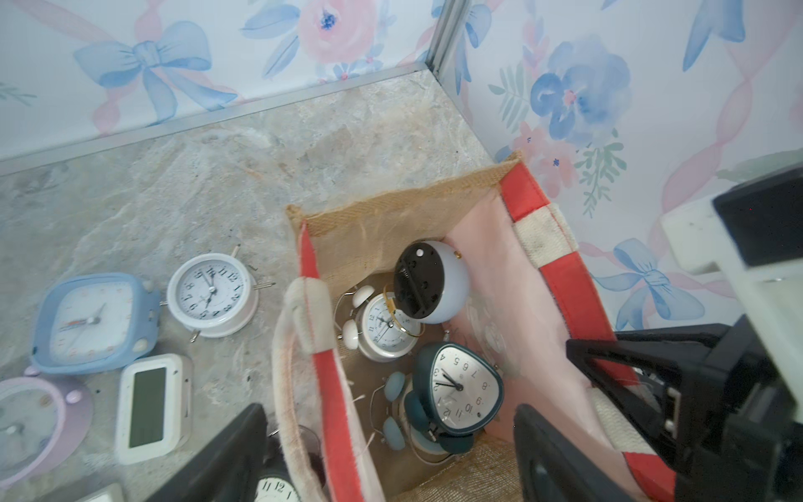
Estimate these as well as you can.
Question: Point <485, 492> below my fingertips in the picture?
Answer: Yes

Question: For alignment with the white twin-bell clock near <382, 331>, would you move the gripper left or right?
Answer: Left!

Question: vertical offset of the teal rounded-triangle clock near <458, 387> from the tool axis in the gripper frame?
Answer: Down by 6.1in

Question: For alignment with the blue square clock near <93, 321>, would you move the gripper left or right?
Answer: Left!

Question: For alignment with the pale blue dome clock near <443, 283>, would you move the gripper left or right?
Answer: Right!

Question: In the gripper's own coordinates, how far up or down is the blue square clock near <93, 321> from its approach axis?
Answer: Down by 3.7in

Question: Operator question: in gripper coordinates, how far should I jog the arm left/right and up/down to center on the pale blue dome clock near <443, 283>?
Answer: Right by 1.9in, down by 2.6in

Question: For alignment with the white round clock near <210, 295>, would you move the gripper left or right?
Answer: Left!

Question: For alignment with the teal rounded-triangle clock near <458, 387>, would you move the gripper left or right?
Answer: Right!

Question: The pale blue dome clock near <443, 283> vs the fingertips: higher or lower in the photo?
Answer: Higher

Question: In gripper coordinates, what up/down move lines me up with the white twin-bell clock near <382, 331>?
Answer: Down by 5.9in

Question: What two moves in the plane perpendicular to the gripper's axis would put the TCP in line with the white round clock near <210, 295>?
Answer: Left by 8.2in, down by 3.6in

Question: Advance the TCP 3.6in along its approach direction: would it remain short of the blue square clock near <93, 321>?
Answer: yes

